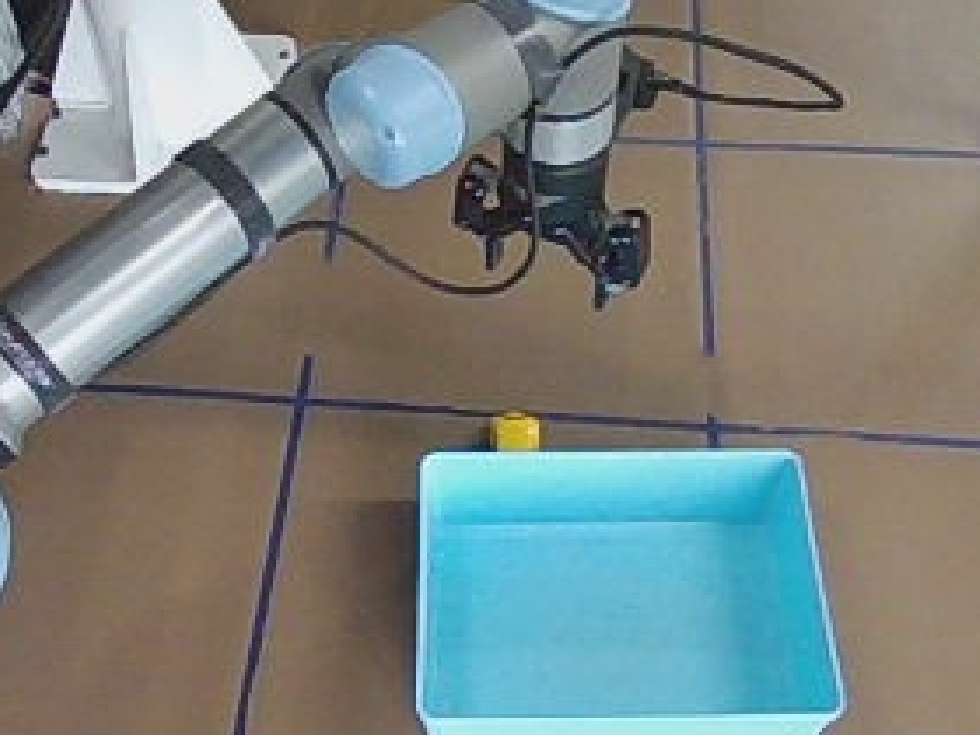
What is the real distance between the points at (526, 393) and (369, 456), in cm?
16.7
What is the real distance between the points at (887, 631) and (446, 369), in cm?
47.5
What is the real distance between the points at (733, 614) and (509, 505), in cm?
21.7
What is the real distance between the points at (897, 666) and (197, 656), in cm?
59.4
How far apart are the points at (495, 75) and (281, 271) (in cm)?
65.7
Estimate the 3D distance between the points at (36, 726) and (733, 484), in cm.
62.5
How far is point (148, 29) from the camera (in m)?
1.32
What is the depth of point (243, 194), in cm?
81.0
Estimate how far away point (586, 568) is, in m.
1.14
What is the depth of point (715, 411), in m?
1.25
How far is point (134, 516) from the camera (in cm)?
117.8
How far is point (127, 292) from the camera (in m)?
0.79
